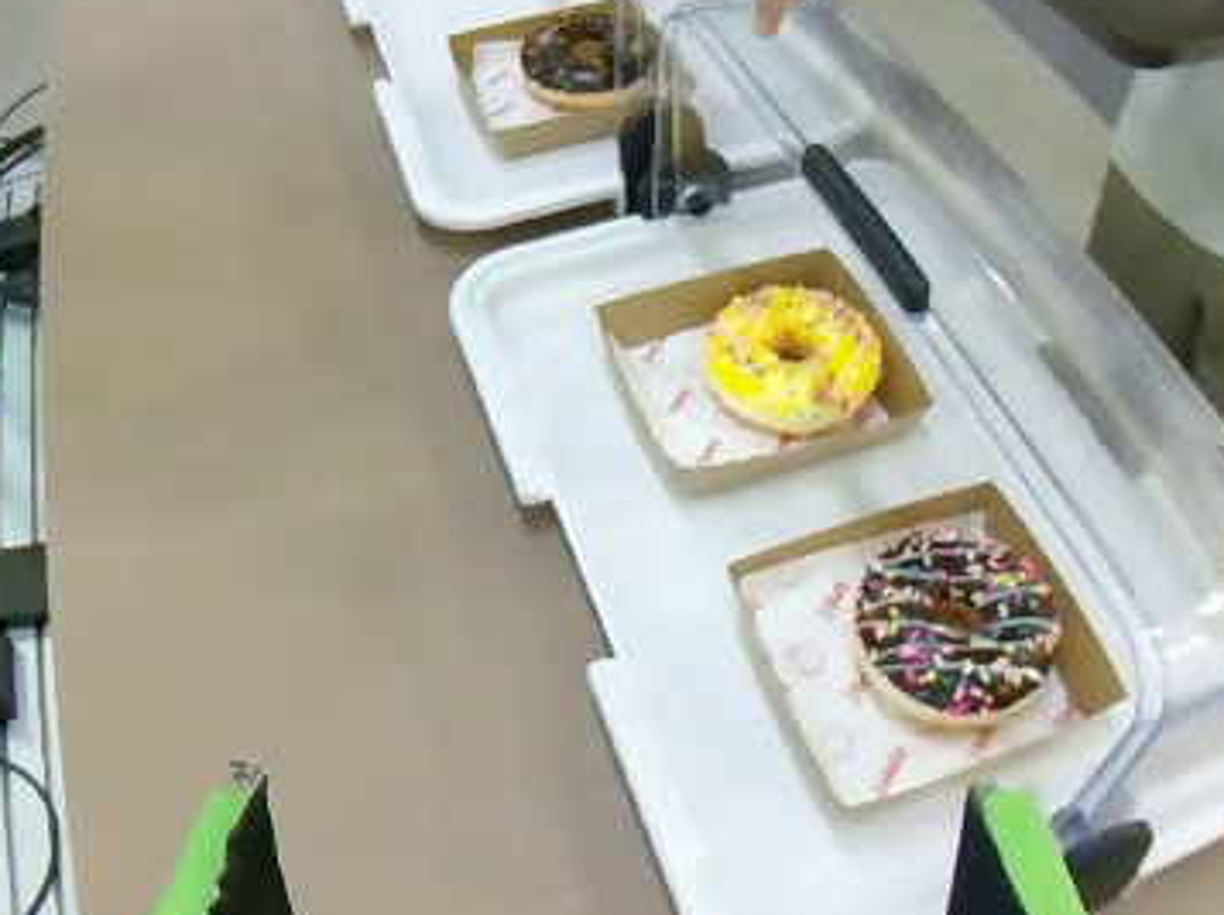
gripper opening for the yellow donut at <790, 358> = 0.090 metres.
farther one between the white tray at <814, 906> and the brown paper box at <646, 316> = The brown paper box.
the yellow donut at <790, 358> distance to camera = 0.654 metres.
depth of the cardboard box at <708, 447> = 0.633 metres.
